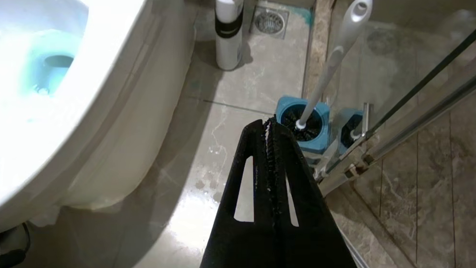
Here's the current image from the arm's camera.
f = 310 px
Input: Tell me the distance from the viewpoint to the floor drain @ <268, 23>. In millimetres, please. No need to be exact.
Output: 880 mm
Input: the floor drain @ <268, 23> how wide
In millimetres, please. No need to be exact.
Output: 97 mm
